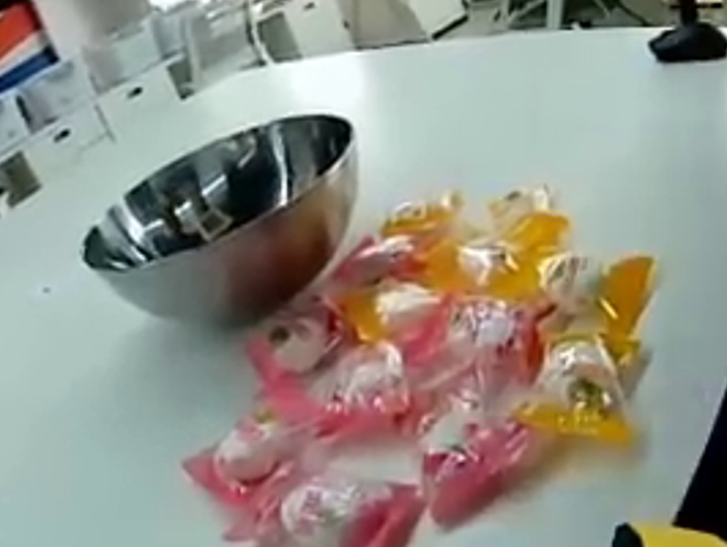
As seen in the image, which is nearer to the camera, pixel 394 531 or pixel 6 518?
pixel 394 531

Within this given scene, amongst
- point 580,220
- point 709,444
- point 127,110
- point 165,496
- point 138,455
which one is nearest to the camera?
point 709,444

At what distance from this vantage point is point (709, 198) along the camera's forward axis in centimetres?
32.8

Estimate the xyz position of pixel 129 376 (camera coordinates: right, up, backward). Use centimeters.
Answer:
(-16.2, -7.3, -37.5)

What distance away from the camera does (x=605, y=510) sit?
7.69 inches

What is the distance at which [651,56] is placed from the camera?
56.6cm

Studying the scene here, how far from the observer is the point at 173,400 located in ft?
1.11

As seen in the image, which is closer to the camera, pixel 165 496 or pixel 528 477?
pixel 528 477

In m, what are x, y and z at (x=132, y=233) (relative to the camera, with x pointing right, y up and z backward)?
(-0.170, 0.029, -0.400)

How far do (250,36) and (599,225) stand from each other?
2834mm

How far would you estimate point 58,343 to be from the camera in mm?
451

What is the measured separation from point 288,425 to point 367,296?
0.325ft

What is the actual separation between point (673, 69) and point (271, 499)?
0.56 m

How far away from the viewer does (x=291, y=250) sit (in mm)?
318

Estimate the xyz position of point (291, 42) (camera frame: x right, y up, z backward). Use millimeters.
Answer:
(-377, 1257, -2943)

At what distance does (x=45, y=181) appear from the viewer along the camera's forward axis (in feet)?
7.11

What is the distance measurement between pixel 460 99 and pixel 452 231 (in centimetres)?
30.1

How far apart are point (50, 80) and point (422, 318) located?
2.43 metres

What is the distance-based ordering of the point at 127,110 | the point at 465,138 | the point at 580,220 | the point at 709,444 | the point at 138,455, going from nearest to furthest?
1. the point at 709,444
2. the point at 138,455
3. the point at 580,220
4. the point at 465,138
5. the point at 127,110

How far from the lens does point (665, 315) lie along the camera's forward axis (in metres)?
0.27

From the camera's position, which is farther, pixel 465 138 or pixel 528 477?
pixel 465 138

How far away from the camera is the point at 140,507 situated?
26.8cm

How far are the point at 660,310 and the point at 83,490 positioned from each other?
333 millimetres
